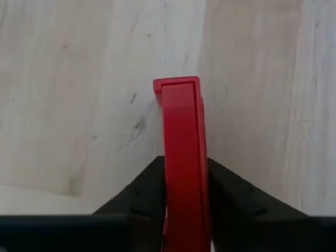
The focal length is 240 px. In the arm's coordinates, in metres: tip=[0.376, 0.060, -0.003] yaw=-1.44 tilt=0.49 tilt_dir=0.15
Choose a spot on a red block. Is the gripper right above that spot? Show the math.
Red block: pixel (183, 154)
Where the gripper would land: (181, 165)
Offset right in the image ≈ -0.001 m
Offset up in the image ≈ 0.005 m
Image right, in the arm's axes = (cos(yaw), sin(yaw)) = (cos(-1.44), sin(-1.44)) = (0.130, -0.991)
Image up, in the arm's axes = (-sin(yaw), cos(yaw)) = (0.991, 0.130)
Move = offset right × image right + offset up × image up = -0.001 × (0.130, -0.991) + 0.005 × (0.991, 0.130) = (0.005, 0.002) m
Goal = tip + move = (0.376, 0.060) + (0.005, 0.002) = (0.381, 0.062) m
Distance to move = √(0.005² + 0.002²) = 0.005 m
Lined up (within 0.02 m)? 0.005 < 0.02, so yes
